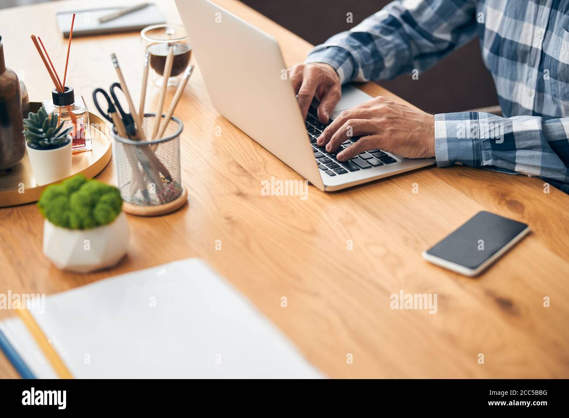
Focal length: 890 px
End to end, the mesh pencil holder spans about 4.8 inches.
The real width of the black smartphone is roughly 2.3 inches.
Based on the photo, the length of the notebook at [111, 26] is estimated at 7.9 inches.
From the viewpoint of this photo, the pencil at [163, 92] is 42.7 inches away.
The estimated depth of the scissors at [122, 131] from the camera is 41.7 inches.
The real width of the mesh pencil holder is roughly 3.0 inches.
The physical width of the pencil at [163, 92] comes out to 0.2 inches.
